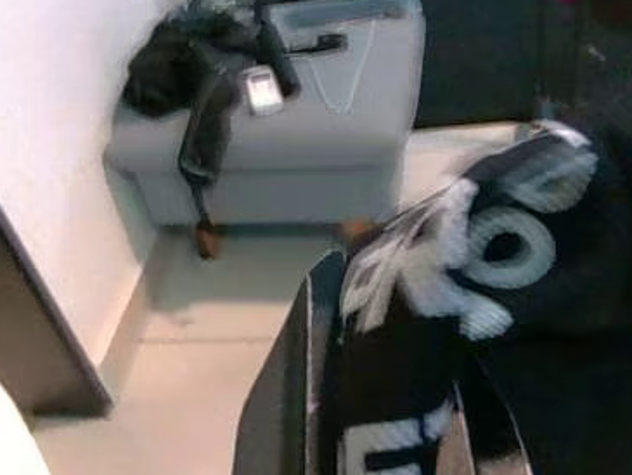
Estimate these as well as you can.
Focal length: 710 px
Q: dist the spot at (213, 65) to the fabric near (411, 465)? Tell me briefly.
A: Best guess: 109.9 cm.
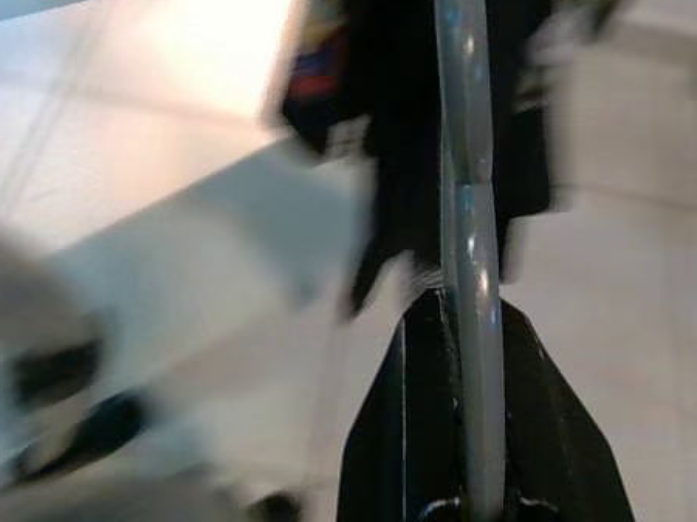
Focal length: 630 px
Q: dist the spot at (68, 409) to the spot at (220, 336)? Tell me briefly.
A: Best guess: 26.1 cm.
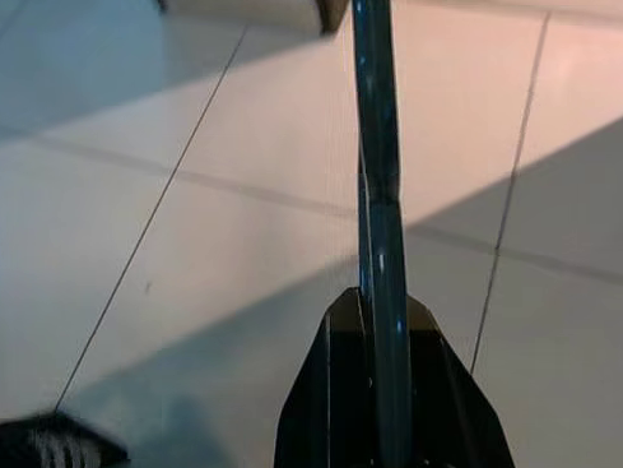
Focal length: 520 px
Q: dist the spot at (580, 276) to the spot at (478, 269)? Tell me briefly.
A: Best guess: 15.3 cm.
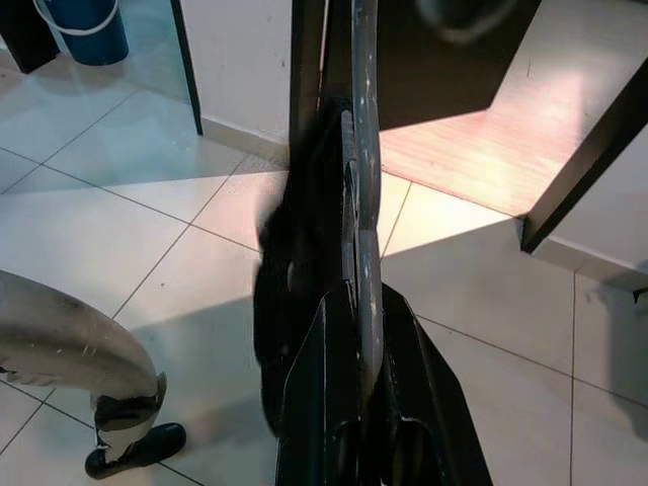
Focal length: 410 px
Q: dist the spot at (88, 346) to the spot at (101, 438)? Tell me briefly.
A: Best guess: 25.9 cm.
